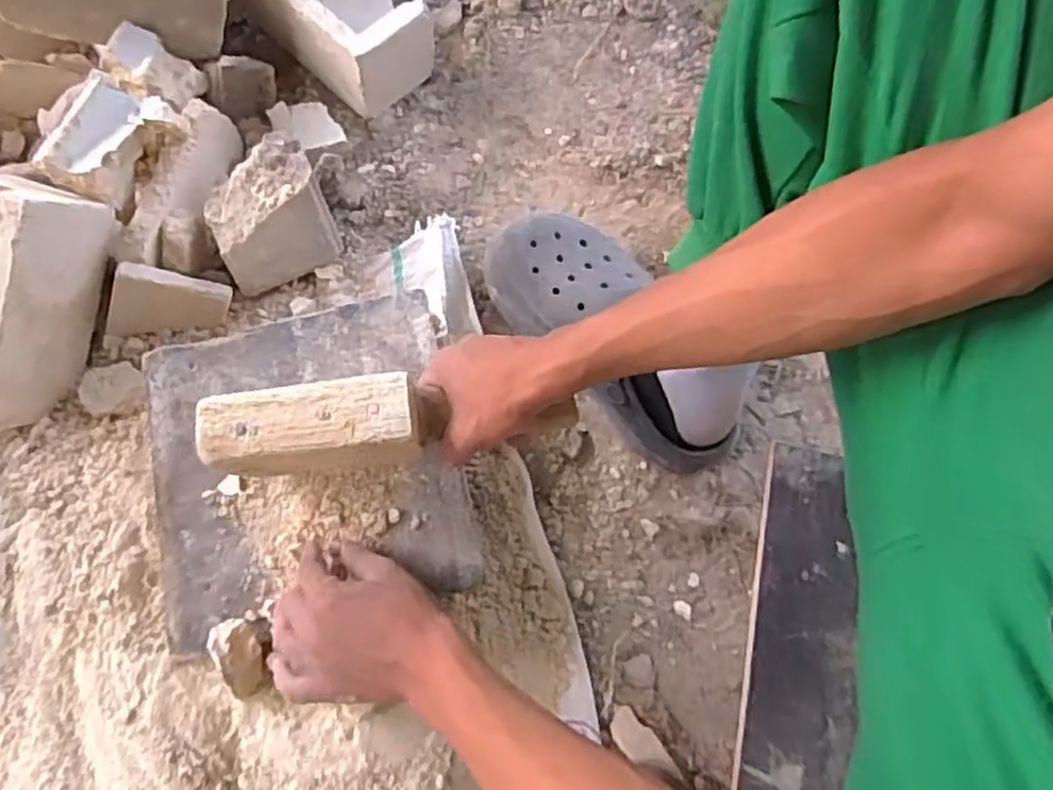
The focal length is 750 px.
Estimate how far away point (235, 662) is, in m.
0.528
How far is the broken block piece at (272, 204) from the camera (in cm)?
71.5
